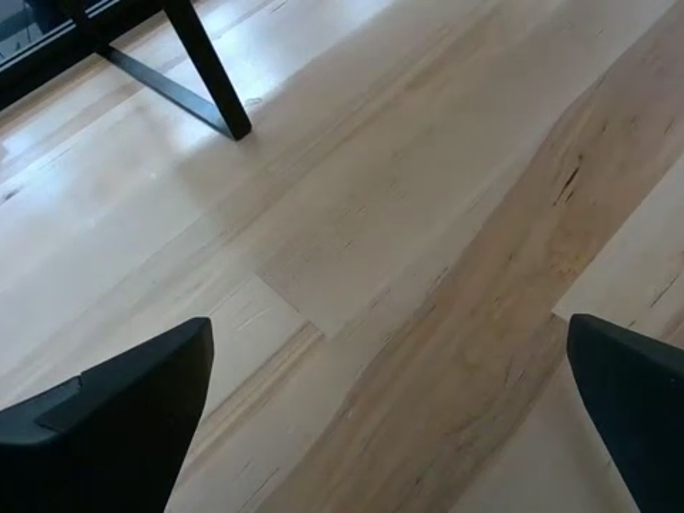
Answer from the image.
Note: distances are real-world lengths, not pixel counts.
**Question:** Checking: how far is the spot at x=640, y=418 from the spot at x=667, y=483?
**Answer:** ~11 mm

**Question:** Less than 40 mm from the camera: is that where the spot at x=640, y=418 is?
**Answer:** nope

**Question:** Compare the spot at x=613, y=405 with the spot at x=154, y=27: which one is closer to the camera?
**Answer:** the spot at x=613, y=405

**Question:** Which is the far one, the spot at x=270, y=140 or the spot at x=341, y=301?
**Answer:** the spot at x=270, y=140

**Question:** The spot at x=667, y=483 vs the spot at x=542, y=131: is the first one farther from the camera?
**Answer:** nope

